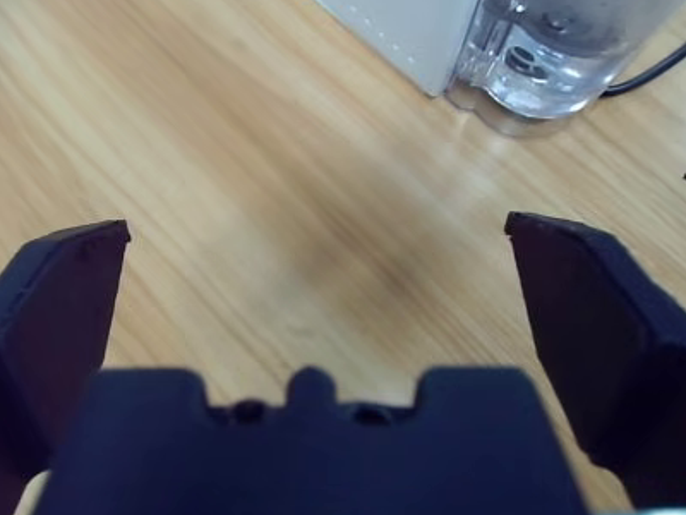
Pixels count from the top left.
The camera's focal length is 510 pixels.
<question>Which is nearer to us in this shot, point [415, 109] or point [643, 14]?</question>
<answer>Closer: point [643, 14]</answer>
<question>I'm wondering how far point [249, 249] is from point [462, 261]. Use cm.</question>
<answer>Roughly 12.0 centimetres.</answer>
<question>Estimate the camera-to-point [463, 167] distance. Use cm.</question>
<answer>The depth is 30.1 centimetres.</answer>
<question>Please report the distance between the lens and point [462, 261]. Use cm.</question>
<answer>It's roughly 28.9 centimetres from the lens.</answer>
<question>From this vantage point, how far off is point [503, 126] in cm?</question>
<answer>Maybe 29.9 centimetres.</answer>
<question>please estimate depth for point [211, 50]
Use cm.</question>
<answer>Roughly 31.7 centimetres from the viewpoint.</answer>
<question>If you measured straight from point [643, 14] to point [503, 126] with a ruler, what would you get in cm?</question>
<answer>Estimated: 10.4 centimetres.</answer>
